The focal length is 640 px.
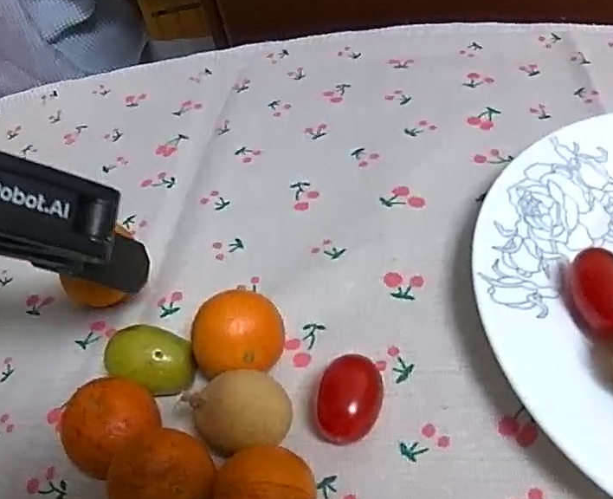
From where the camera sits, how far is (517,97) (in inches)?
11.93

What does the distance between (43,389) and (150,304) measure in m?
0.053

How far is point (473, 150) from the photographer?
27.7 centimetres

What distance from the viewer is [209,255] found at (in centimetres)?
25.9

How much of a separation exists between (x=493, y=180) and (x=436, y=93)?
7.1 centimetres

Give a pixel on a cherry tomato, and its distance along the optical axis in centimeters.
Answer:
(605, 292), 18.4 centimeters

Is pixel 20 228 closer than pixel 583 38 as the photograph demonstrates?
Yes

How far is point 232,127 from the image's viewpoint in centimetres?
32.5

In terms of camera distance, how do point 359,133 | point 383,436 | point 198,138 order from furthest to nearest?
point 198,138 → point 359,133 → point 383,436

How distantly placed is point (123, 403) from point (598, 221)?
182mm

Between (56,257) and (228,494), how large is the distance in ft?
0.256

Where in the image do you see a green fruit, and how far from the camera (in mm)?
(151, 359), 202 mm

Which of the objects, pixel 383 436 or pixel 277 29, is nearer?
pixel 383 436

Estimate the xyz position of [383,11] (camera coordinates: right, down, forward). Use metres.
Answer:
(0.053, -0.162, 0.413)

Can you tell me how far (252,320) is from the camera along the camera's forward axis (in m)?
0.200

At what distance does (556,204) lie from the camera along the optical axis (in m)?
0.230

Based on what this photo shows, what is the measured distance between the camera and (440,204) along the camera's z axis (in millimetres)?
256

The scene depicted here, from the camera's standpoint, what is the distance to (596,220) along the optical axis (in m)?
0.229

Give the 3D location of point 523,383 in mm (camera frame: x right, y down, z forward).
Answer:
(62, 36, 173)
